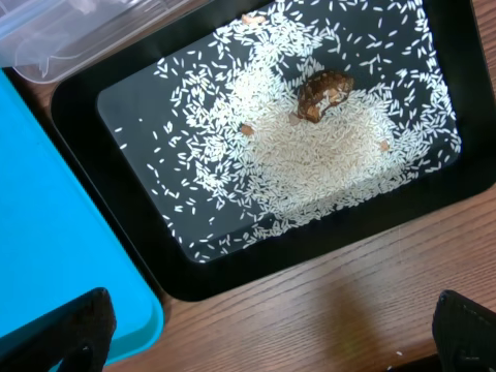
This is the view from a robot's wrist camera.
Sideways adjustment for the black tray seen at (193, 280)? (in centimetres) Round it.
7 cm left
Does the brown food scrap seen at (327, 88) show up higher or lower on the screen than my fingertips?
Higher
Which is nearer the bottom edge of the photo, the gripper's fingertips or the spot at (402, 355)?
The spot at (402, 355)
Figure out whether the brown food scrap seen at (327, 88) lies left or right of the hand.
Right
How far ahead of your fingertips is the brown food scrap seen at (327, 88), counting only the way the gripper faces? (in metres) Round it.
About 0.16 m
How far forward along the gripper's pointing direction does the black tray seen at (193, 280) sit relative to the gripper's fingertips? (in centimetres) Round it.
About 16 cm
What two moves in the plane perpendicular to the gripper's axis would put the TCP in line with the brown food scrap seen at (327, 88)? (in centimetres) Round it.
4 cm right and 4 cm up
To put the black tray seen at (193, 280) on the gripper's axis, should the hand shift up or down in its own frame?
Down
